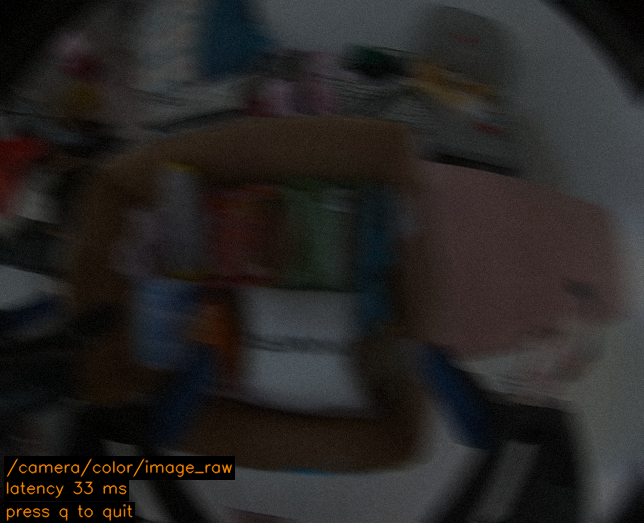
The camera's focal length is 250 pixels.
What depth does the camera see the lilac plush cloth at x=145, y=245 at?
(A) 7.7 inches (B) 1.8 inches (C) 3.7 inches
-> (A) 7.7 inches
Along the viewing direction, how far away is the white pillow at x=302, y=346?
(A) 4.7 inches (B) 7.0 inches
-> (B) 7.0 inches
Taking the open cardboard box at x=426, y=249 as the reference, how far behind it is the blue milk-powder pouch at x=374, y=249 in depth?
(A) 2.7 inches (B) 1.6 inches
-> (A) 2.7 inches
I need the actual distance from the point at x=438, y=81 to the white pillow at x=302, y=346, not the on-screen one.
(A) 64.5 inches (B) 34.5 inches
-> (B) 34.5 inches
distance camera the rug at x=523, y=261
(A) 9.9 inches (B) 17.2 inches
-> (A) 9.9 inches
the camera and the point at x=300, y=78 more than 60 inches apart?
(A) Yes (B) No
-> (B) No
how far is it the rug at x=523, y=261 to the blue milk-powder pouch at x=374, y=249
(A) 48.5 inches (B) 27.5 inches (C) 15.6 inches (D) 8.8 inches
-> (D) 8.8 inches
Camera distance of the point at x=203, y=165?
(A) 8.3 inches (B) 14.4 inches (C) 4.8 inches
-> (A) 8.3 inches
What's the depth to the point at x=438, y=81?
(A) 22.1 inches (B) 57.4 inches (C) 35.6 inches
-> (A) 22.1 inches
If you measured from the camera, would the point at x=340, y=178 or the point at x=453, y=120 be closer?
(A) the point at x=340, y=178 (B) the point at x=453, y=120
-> (A) the point at x=340, y=178
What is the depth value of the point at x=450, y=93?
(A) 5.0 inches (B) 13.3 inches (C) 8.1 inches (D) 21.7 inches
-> (D) 21.7 inches
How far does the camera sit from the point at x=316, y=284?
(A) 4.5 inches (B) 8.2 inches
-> (B) 8.2 inches
